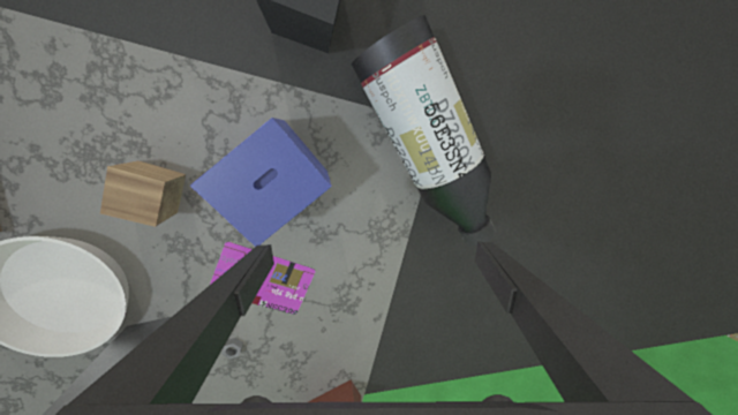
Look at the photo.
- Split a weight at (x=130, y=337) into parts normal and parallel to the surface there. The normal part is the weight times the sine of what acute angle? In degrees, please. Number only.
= 0
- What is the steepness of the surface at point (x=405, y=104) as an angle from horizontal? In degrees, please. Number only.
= 32
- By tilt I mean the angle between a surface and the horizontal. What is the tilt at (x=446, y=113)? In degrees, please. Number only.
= 13
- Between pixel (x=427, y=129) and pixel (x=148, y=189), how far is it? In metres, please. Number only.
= 0.20
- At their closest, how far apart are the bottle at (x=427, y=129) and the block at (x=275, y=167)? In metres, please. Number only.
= 0.06
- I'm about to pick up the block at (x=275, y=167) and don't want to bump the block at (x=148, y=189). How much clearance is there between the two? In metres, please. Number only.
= 0.03
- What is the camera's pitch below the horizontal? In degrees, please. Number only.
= 71
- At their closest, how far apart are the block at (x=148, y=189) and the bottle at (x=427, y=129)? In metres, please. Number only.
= 0.16
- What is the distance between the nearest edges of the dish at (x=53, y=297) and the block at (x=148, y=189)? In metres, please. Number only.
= 0.04
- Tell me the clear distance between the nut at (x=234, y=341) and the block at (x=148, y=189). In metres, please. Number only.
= 0.13
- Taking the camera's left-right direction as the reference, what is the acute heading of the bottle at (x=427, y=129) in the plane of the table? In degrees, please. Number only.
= 60
